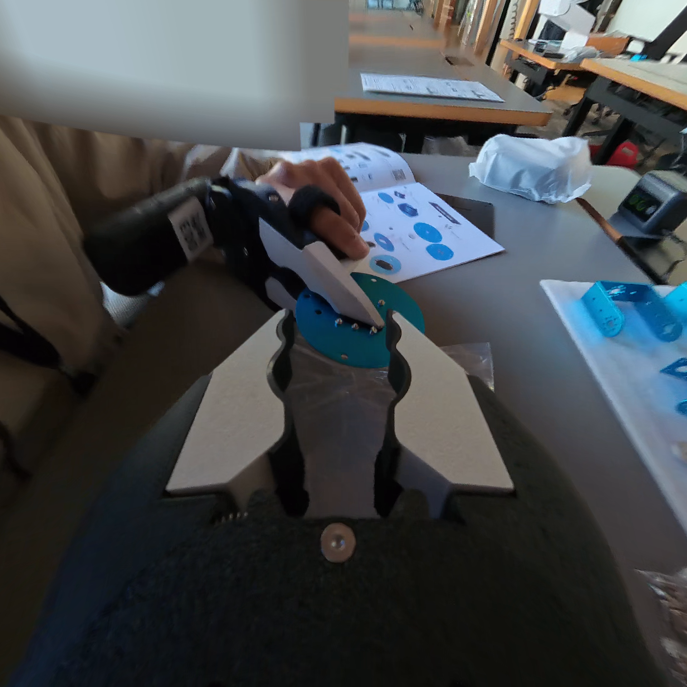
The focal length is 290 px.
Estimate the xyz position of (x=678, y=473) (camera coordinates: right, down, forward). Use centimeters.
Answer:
(24.6, 9.5, 21.1)

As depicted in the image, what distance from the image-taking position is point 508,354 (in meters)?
0.278

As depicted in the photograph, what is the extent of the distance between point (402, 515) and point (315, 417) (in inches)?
6.98

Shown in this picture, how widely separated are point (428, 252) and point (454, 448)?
0.348m

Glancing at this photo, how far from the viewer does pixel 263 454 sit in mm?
68

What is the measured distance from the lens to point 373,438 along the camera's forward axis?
22.0 cm

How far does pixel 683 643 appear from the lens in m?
0.157

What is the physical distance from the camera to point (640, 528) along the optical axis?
0.191 m

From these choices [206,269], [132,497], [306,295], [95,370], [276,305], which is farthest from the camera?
[206,269]

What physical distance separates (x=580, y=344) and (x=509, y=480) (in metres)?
0.299

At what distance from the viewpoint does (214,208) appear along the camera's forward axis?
0.691 ft

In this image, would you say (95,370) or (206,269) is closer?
(95,370)

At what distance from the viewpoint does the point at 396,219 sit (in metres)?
0.421

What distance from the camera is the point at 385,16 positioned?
2671 millimetres

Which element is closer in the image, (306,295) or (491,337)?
(306,295)

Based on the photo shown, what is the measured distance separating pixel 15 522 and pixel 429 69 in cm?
166.7

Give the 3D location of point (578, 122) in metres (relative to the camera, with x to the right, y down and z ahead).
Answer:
(1.711, -1.610, 2.100)

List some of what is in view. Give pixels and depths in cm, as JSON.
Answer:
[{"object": "blue disc", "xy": [359, 327], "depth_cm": 17.1}, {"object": "bench", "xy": [539, 334], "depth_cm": 29.5}]
